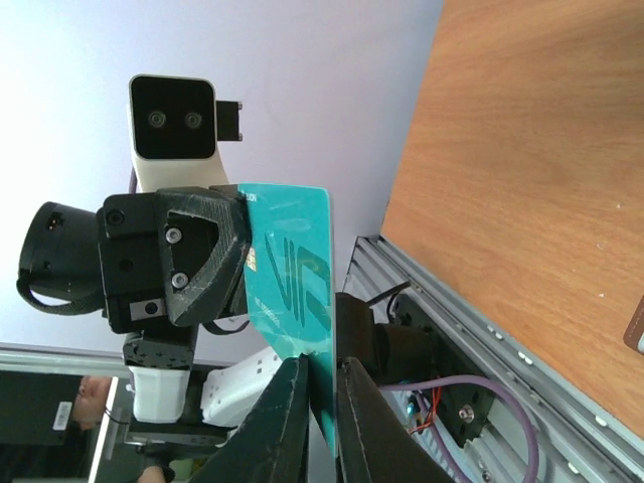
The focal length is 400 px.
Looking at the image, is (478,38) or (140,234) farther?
(478,38)

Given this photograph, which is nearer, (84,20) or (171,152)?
(171,152)

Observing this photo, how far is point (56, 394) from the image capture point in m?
0.795

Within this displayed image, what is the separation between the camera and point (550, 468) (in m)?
0.277

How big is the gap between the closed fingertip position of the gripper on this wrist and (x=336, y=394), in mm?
17

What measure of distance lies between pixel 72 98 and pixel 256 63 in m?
0.265

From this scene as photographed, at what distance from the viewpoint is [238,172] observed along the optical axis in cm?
63.9

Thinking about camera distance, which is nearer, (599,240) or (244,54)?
(599,240)

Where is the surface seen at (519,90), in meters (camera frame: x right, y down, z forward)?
(0.191, -0.141, 0.373)

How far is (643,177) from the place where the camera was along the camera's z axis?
0.820 feet

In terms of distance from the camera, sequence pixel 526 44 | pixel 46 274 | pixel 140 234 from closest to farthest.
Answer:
pixel 140 234 < pixel 46 274 < pixel 526 44

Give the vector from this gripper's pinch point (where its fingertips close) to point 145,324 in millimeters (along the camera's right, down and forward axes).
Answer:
(-87, 9, 100)

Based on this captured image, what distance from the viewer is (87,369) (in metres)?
0.677

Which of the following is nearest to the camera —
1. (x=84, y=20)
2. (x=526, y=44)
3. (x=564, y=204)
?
(x=564, y=204)

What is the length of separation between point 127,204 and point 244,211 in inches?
3.35

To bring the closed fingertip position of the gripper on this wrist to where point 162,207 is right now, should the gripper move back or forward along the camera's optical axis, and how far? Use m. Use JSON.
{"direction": "forward", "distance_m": 0.088}

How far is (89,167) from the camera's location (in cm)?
58.7

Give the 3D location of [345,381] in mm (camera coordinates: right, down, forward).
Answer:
(5, 29, 79)

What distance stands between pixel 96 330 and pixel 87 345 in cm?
3.4

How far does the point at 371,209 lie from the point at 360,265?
0.100 m

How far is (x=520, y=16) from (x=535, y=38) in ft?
0.141

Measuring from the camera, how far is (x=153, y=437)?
47.1cm

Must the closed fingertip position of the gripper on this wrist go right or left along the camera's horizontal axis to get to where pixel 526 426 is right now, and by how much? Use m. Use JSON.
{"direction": "right", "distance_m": 0.154}

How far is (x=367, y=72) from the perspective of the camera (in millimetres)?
627

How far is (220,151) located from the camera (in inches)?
24.58

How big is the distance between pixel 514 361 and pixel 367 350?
12.6 cm

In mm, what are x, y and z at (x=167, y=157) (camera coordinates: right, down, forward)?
(-78, -42, 202)
